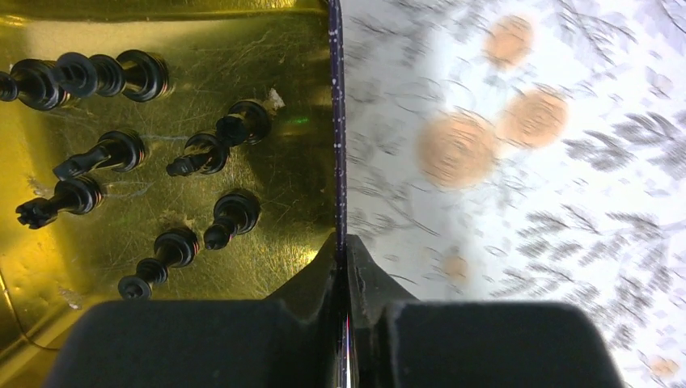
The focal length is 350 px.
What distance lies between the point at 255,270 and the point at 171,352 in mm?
154

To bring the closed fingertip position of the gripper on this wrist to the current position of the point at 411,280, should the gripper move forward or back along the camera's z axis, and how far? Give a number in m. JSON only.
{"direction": "forward", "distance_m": 0.054}

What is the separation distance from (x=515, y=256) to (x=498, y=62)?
0.338 feet

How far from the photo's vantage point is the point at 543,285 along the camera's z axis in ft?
0.644

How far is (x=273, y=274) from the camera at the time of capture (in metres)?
0.180

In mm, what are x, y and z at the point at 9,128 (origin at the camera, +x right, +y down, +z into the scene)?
(-161, -33, 166)

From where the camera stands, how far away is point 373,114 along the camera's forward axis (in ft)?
0.578

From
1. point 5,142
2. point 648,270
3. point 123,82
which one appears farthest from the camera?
point 648,270

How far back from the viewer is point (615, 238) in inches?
7.26

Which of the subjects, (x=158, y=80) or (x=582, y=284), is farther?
(x=582, y=284)

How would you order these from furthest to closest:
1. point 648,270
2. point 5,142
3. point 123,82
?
point 648,270 > point 5,142 > point 123,82

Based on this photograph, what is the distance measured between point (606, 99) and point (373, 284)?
15.5 centimetres

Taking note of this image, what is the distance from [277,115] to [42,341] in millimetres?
186

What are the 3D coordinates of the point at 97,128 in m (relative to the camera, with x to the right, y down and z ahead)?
(-0.118, -0.033, 0.164)

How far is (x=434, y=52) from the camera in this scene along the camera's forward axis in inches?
6.48

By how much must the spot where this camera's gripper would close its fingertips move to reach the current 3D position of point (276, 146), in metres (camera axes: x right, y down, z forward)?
(-0.031, -0.042, 0.010)

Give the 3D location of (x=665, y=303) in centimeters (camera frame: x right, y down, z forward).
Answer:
(17.8, 5.9, 19.3)

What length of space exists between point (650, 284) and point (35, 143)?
32.8 centimetres

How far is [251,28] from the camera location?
14.5 centimetres

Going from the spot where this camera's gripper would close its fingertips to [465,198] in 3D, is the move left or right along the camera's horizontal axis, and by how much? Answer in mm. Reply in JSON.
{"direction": "right", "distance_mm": 64}

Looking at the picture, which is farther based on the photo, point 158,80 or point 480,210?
point 480,210

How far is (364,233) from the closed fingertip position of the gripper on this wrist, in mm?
48

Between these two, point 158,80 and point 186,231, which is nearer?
point 158,80

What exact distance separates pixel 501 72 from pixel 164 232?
18.2 centimetres

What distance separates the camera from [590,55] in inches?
6.26

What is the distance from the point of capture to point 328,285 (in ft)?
0.291

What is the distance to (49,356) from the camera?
0.193 m
